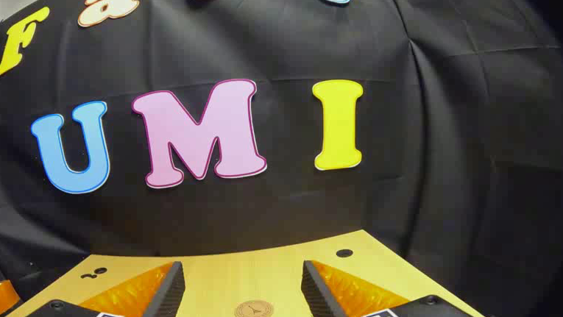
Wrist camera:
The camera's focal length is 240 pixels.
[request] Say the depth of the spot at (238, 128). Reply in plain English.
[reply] Depth: 0.644 m.
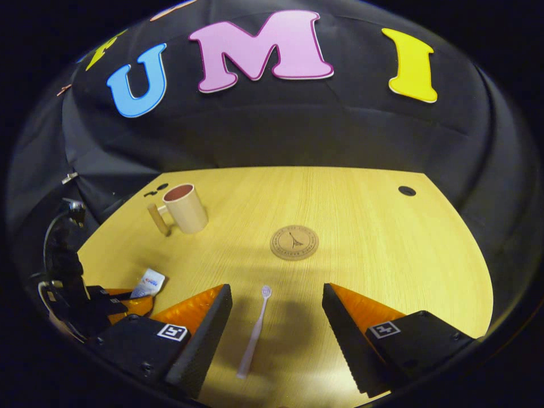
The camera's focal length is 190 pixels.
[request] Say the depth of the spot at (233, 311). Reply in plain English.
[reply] Depth: 0.219 m.
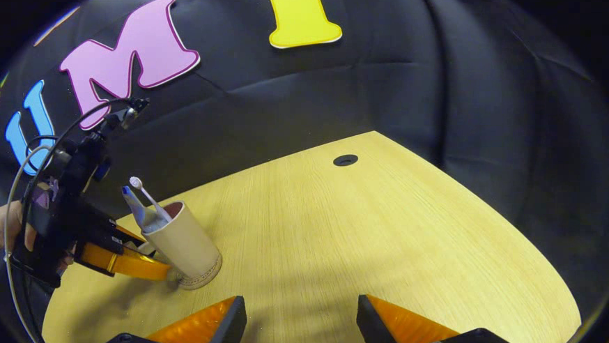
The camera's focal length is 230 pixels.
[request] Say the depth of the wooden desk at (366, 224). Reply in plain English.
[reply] Depth: 0.276 m.
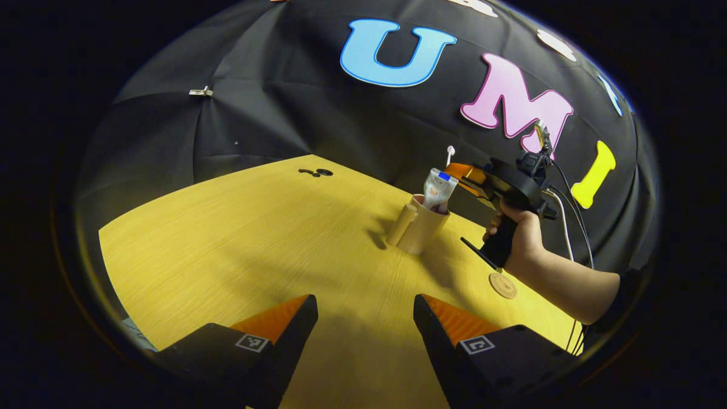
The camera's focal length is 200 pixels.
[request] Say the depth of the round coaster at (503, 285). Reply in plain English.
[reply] Depth: 0.306 m.
